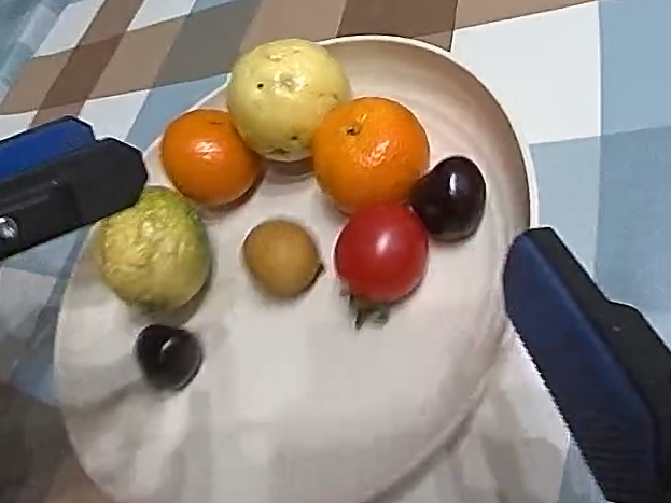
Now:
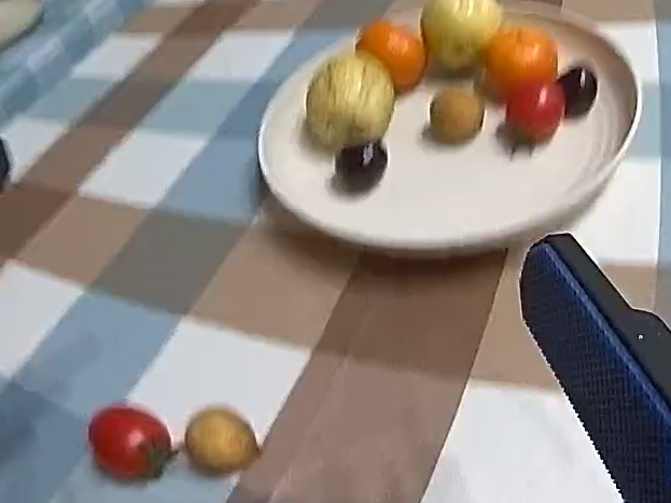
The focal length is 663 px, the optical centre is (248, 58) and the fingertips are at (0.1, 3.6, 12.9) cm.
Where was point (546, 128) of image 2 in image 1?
[398, 284]
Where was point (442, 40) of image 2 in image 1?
[256, 139]
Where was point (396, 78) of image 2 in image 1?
[207, 202]
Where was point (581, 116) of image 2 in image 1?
[462, 241]
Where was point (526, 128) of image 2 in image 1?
[367, 288]
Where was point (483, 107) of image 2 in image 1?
[318, 240]
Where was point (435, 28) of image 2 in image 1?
[246, 120]
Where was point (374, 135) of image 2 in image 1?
[182, 299]
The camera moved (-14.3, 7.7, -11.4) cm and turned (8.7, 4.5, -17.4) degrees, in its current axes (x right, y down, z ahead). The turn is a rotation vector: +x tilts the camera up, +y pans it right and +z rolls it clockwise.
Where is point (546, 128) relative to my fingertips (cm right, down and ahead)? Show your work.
Match in image 1: (398, 284)
Lens distortion: large, but it has little effect on this depth
With the camera's turn undone = (398, 284) rotated by (-8.7, -4.5, 17.4) degrees = (259, 429)
Parallax in y = 429 - 128 = 301 px
Pixels from centre = 429 - 58 = 371 px
Depth = (focal length * move down - pixels from centre * move ahead) / parallax = (663 * 7.7 - 371 * (-11.4)) / 301 = (5105.1 - (-4229.4)) / 301 = 9334.5 / 301 = 31.0 cm
Right of the camera ~ 15.0 cm
Down from the camera ~ 3.6 cm
From the fingertips = (right, down, depth) - fingertips = (15.0, 3.6, 31.0) - (0.1, 3.6, 12.9) = (14.9, 0.0, 18.1) cm
Between the fingers? no
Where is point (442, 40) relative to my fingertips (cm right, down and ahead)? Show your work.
Match in image 1: (256, 139)
Lens distortion: small
With the camera's turn undone = (256, 139) rotated by (-8.7, -4.5, 17.4) degrees = (163, 233)
Parallax in x = 163 - 442 = -279 px
Pixels from centre = 163 - 248 = -85 px
Depth = (focal length * move right - pixels from centre * move ahead) / parallax = (663 * (-14.3) - (-85) * (-11.4)) / (-279) = (-9480.9 - 969) / (-279) = -10449.9 / (-279) = 37.5 cm
Right of the camera ~ 11.3 cm
Down from the camera ~ -1.0 cm
From the fingertips = (right, down, depth) - fingertips = (11.3, -1.0, 37.5) - (0.1, 3.6, 12.9) = (11.2, -4.6, 24.6) cm
Between the fingers? no
